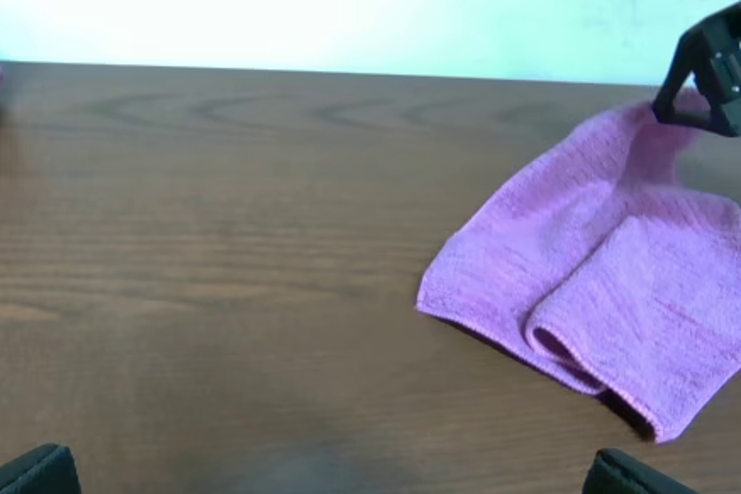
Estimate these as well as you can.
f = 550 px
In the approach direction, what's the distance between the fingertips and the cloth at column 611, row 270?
about 248 mm
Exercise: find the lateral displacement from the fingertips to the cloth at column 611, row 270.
right 183 mm
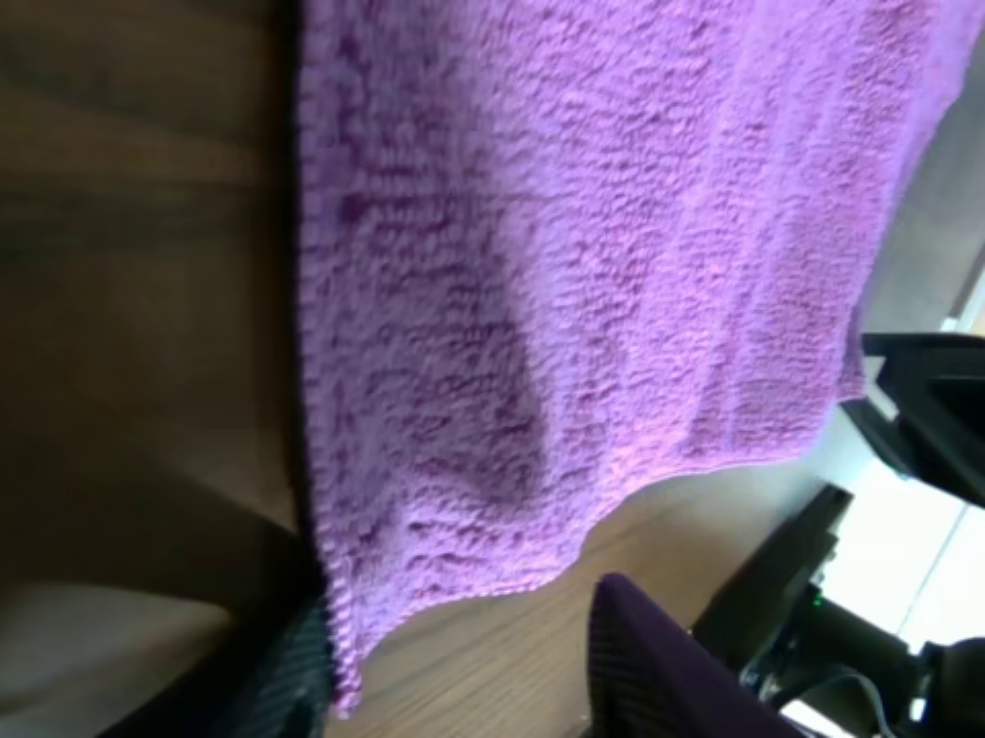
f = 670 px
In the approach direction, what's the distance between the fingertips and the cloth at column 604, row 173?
about 36 mm
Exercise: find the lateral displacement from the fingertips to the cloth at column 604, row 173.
right 24 mm
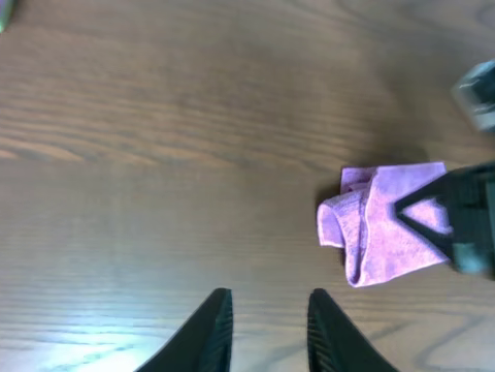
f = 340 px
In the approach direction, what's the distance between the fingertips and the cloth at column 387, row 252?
about 235 mm
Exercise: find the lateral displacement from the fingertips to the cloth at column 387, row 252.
right 134 mm
